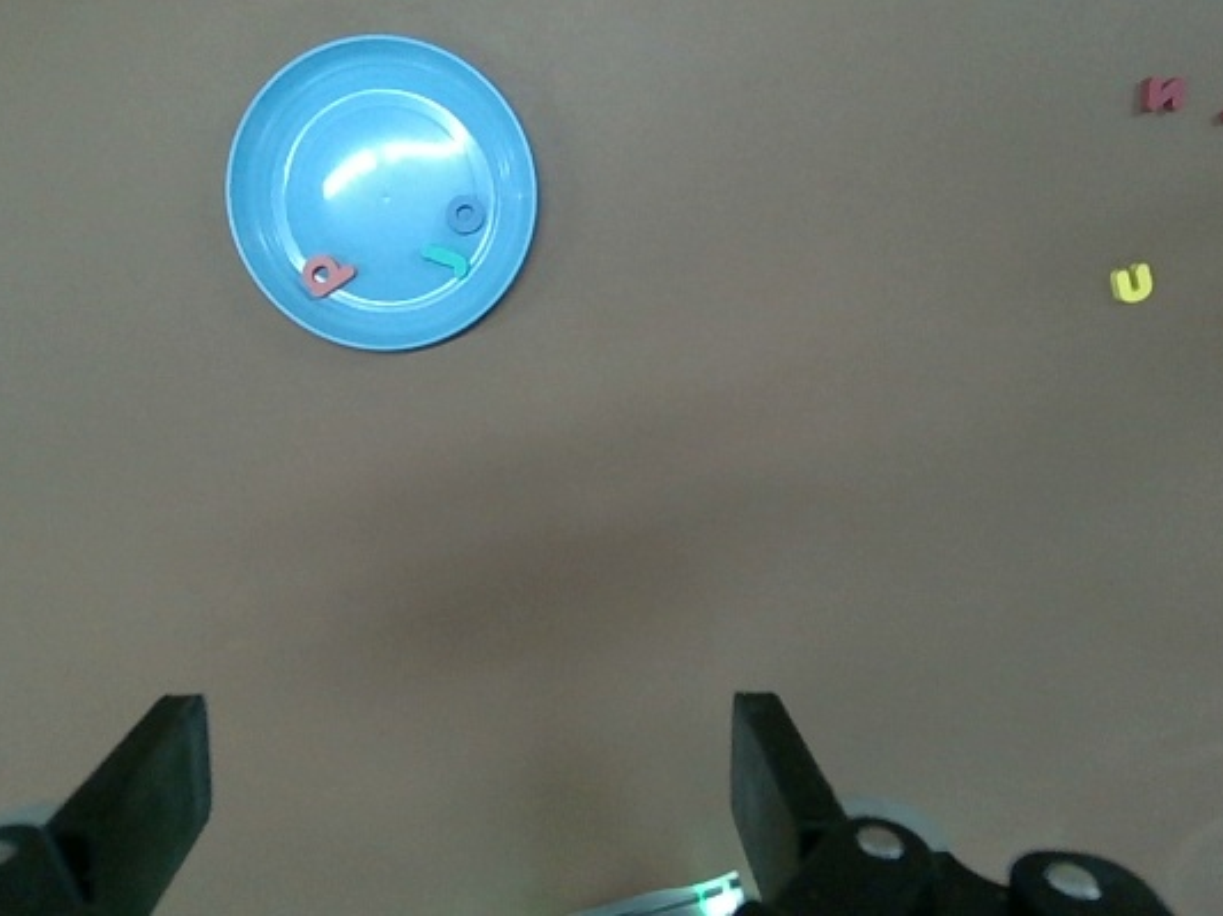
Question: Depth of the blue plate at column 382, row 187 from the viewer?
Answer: That's 22.9 in.

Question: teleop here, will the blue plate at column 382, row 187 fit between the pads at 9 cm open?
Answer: no

